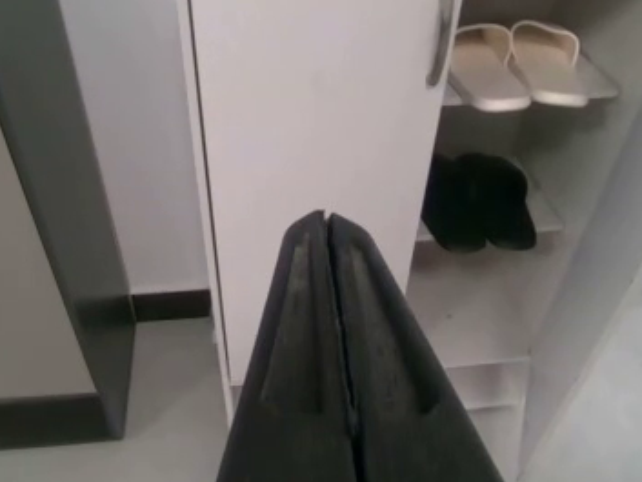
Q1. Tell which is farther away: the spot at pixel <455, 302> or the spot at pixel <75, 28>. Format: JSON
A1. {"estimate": "spot at pixel <455, 302>"}

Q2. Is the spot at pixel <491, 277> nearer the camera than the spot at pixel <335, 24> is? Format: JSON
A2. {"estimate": false}

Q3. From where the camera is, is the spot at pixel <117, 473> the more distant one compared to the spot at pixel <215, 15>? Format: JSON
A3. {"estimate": true}

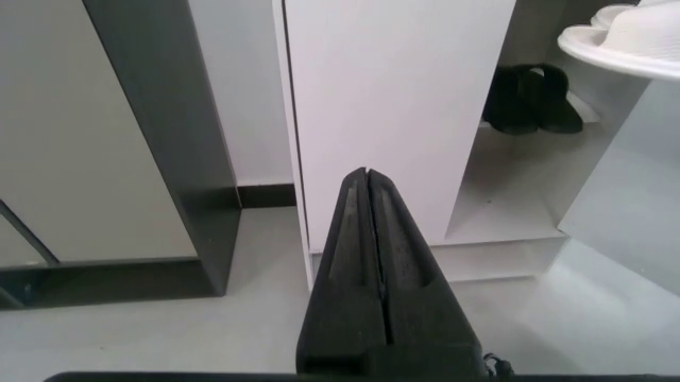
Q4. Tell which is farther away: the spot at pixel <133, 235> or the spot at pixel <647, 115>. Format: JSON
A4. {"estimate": "spot at pixel <133, 235>"}

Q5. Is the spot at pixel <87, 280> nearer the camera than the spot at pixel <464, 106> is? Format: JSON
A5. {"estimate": false}

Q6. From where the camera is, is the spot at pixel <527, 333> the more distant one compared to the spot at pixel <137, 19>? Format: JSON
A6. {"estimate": true}

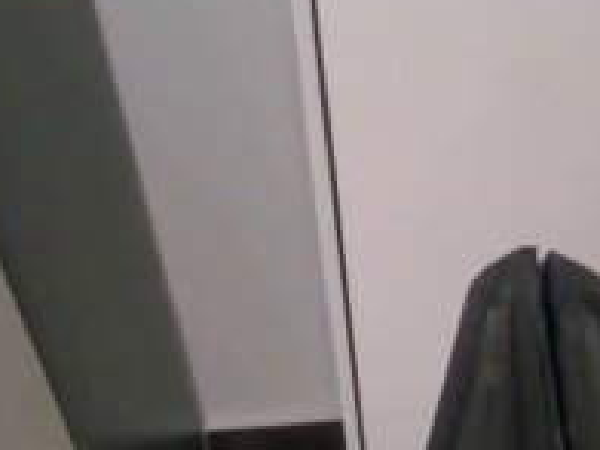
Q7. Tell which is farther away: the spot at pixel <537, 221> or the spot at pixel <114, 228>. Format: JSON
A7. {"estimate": "spot at pixel <114, 228>"}

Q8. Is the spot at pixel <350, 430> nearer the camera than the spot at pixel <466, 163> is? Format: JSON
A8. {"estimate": false}

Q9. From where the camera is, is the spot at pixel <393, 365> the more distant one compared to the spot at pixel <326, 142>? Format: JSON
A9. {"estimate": true}

